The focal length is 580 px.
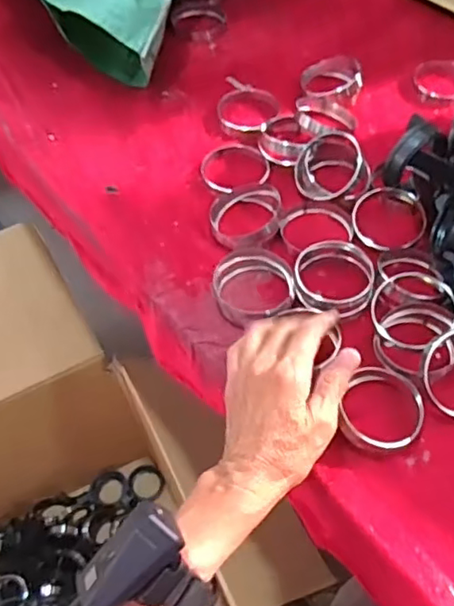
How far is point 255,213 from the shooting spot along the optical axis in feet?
2.015

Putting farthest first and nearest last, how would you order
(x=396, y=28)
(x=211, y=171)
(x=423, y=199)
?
(x=396, y=28)
(x=211, y=171)
(x=423, y=199)

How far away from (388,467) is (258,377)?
0.416ft

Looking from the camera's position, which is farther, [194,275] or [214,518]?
[194,275]

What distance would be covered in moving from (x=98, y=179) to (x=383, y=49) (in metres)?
0.397

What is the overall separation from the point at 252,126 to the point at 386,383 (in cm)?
35.8

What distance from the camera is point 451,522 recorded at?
1.355 feet

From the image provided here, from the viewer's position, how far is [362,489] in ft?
1.402

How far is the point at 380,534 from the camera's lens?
1.343ft

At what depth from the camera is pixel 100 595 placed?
325 millimetres

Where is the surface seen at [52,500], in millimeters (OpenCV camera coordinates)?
(-341, 390, 1137)

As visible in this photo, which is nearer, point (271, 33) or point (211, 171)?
point (211, 171)

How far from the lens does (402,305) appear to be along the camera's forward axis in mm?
511

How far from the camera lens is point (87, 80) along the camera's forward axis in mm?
759

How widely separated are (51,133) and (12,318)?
0.328m

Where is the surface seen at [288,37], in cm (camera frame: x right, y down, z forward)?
(8.2, -33.7, 79.8)

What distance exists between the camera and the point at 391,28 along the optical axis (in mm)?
796

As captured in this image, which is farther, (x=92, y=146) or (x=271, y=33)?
(x=271, y=33)

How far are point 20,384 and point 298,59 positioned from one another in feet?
1.993

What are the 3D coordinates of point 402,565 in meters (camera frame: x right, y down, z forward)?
(0.128, 0.190, 0.397)

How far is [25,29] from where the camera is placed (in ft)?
2.702

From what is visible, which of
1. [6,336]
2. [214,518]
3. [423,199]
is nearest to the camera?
[214,518]

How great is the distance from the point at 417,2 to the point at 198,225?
1.603 feet
